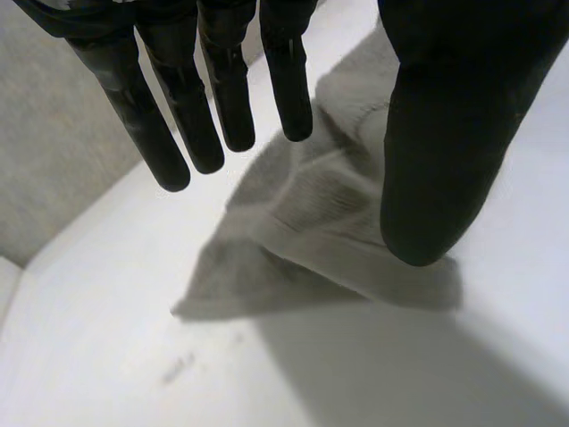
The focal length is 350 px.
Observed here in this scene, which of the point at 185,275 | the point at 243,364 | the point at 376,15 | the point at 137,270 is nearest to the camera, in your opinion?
the point at 243,364

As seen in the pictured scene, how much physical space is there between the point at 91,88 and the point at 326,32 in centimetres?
43.1

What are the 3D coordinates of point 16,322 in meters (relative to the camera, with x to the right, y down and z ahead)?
(-0.376, 0.154, 0.487)

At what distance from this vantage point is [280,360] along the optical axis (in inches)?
7.56

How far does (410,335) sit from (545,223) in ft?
0.279

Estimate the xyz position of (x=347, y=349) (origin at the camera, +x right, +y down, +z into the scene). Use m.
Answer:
(0.032, 0.069, 0.176)

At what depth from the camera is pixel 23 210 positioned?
651mm

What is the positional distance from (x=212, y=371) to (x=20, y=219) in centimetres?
63.5

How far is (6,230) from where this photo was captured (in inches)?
25.55

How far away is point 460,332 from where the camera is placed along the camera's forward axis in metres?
0.154

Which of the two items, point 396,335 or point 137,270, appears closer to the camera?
point 396,335

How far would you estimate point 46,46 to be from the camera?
0.587m

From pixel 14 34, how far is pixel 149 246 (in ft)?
1.514

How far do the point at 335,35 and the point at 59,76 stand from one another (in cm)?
47.7

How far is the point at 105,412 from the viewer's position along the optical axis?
248mm

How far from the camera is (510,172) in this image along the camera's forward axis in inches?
7.76

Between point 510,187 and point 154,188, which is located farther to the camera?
point 154,188

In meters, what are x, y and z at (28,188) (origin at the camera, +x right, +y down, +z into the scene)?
(-0.473, -0.047, 0.642)

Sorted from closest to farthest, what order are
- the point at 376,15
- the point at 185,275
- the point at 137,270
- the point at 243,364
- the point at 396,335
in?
the point at 396,335
the point at 243,364
the point at 185,275
the point at 137,270
the point at 376,15

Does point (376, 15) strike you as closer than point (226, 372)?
No

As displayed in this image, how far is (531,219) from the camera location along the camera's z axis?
0.173 meters

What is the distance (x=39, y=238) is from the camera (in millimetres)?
678

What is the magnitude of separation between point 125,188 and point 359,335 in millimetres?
573
